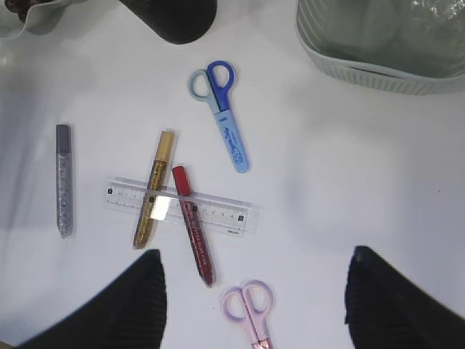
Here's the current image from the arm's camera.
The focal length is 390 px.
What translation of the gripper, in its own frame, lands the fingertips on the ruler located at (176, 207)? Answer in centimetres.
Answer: left: 7.8 centimeters, then down: 13.0 centimeters, then forward: 27.0 centimeters
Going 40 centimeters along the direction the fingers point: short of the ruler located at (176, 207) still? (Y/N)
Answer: N
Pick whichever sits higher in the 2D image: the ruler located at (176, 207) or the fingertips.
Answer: the ruler located at (176, 207)
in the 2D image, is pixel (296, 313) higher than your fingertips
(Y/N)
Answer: N
